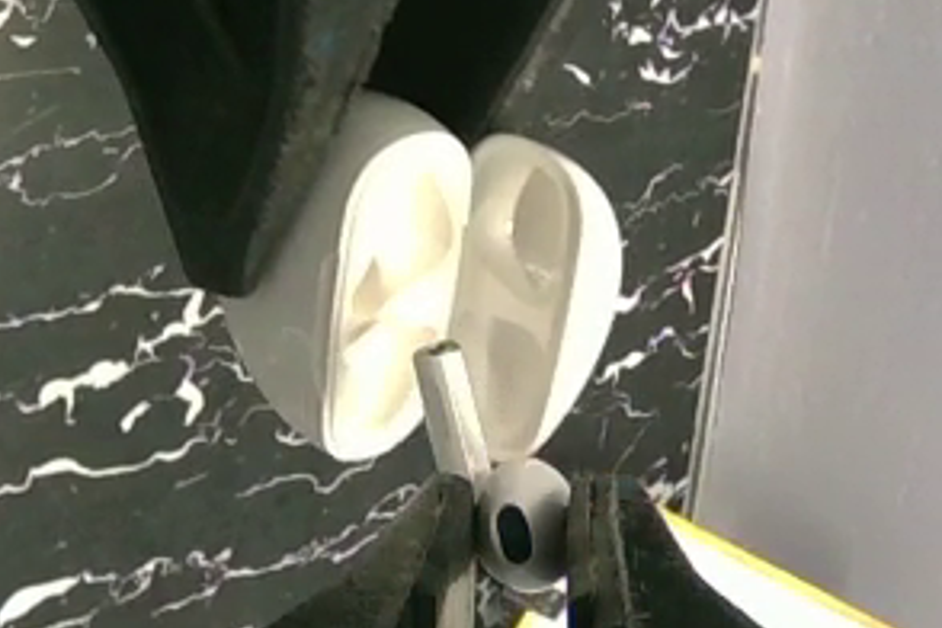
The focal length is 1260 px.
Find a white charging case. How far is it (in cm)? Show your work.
Position in the image: (421, 241)
Edge pixels: (329, 454), (535, 145)
Size in the image = sqrt((535 - 329)^2 + (454 - 145)^2) = 371 px
True size: about 4.9 cm
Depth = focal length * true size / size in the image = 1260 * 4.9 / 371 = 16.6 cm
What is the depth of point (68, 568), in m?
0.40
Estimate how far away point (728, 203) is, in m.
0.62
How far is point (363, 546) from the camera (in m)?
0.50
